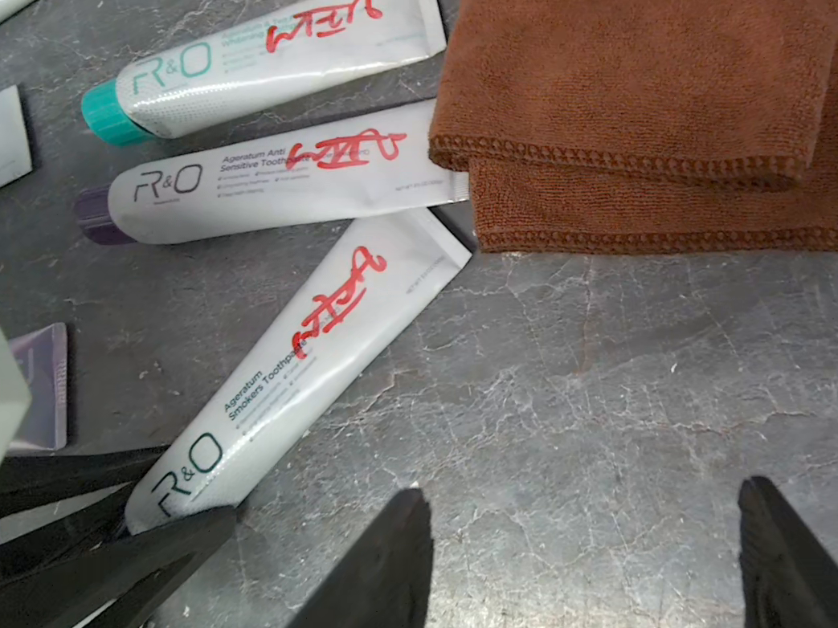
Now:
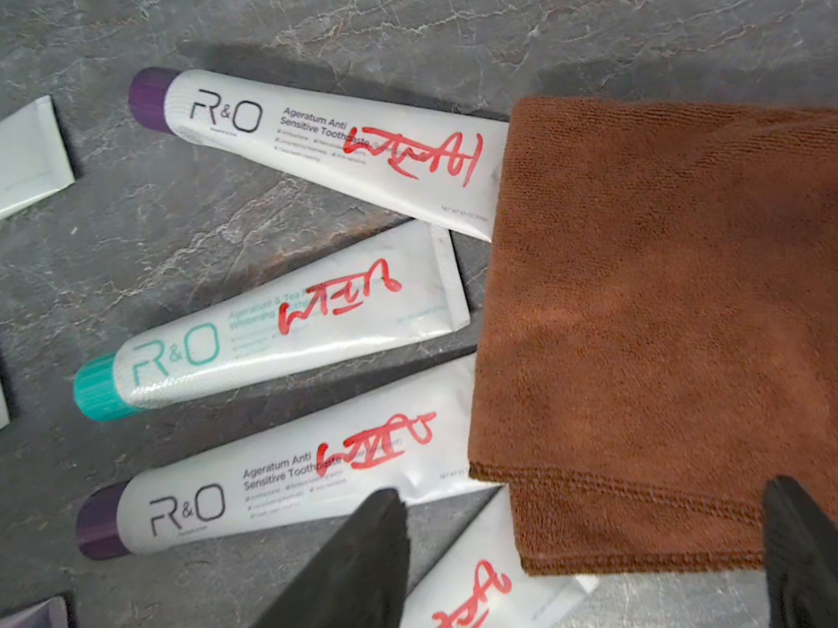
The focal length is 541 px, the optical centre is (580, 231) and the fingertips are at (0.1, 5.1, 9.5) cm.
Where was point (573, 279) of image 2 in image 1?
out of view
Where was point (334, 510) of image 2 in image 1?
[300, 213]
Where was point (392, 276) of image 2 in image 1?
[374, 6]
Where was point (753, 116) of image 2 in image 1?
out of view
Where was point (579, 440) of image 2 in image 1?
[538, 118]
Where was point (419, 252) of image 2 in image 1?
out of view
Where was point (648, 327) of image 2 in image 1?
[610, 7]
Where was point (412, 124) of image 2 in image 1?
out of view
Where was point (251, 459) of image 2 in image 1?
[232, 152]
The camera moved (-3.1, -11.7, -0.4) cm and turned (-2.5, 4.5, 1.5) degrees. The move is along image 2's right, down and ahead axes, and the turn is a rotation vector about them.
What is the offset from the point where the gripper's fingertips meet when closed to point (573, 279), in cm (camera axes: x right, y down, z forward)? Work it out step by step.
In image 1: out of view, so can't triangulate
Depth: about 19.9 cm
Right of the camera: about -0.3 cm
Down from the camera: about 1.6 cm
From the fingertips = (right, down, depth) - fingertips = (-0.3, 1.6, 19.9) - (0.1, 5.1, 9.5) = (-0.4, -3.5, 10.4) cm
Between the fingers? no
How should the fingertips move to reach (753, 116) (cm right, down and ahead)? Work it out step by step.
In image 1: out of view, so can't triangulate
Depth: about 19.3 cm
Right of the camera: about 6.2 cm
Down from the camera: about -3.9 cm
From the fingertips = (right, down, depth) - fingertips = (6.2, -3.9, 19.3) - (0.1, 5.1, 9.5) = (6.1, -9.0, 9.8) cm
Between the fingers? no
